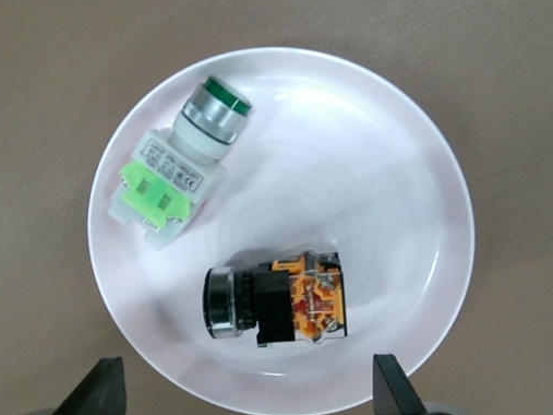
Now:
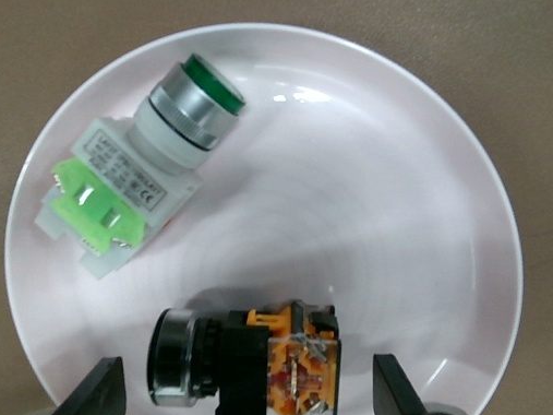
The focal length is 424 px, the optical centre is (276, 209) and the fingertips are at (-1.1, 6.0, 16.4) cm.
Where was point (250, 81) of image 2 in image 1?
[253, 89]
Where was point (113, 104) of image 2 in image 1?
[156, 118]
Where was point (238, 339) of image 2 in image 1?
[267, 281]
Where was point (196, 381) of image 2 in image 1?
[240, 316]
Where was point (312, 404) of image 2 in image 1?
[327, 323]
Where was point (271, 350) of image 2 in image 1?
[292, 284]
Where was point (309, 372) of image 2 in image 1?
[322, 299]
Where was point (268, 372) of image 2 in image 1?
[292, 302]
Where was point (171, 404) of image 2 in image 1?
[224, 336]
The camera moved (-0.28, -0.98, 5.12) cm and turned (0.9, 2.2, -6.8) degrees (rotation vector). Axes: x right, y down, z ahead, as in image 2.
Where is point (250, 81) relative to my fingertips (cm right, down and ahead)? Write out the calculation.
Same point in image 1: (253, 89)
Lens distortion: small
With the camera's turn undone = (253, 89) rotated by (-0.9, -2.2, 6.8) degrees = (251, 93)
Disparity in y = 93 - 81 = 12 px
Pixels from centre = 93 - 209 = -116 px
Depth = (focal length * move down - pixels from centre * move ahead) / disparity = (424 * (-0.98) - (-116) * 5.12) / 12 = (-415.52 - (-593.92)) / 12 = 178.4 / 12 = 14.9 cm
Right of the camera = (x - centre x) * depth / focal length = (250 - 276) * 14.9 / 424 = -0.9 cm
Down from the camera = (y - centre y) * depth / focal length = (81 - 209) * 14.9 / 424 = -4.5 cm
From the fingertips = (right, down, depth) - fingertips = (-0.9, -4.5, 14.9) - (-1.1, 6.0, 16.4) = (0.2, -10.5, -1.5) cm
If I closed now, would that point be between the fingertips? no
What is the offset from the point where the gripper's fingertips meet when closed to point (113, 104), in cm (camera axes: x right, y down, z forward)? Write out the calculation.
Same point in image 1: (156, 118)
Lens distortion: small
With the camera's turn undone = (156, 118) rotated by (-0.9, -2.2, 6.8) degrees = (150, 109)
Disparity in x = 150 - 113 = 37 px
Pixels from centre = 150 - 276 = -126 px
Depth = (focal length * move right - pixels from centre * move ahead) / disparity = (424 * (-0.28) - (-126) * 5.12) / 37 = (-118.72 - (-645.12)) / 37 = 526.4 / 37 = 14.2 cm
Right of the camera = (x - centre x) * depth / focal length = (113 - 276) * 14.2 / 424 = -5.5 cm
Down from the camera = (y - centre y) * depth / focal length = (104 - 209) * 14.2 / 424 = -3.5 cm
From the fingertips = (right, down, depth) - fingertips = (-5.5, -3.5, 14.2) - (-1.1, 6.0, 16.4) = (-4.4, -9.5, -2.2) cm
If I closed now, would that point be between the fingertips? no
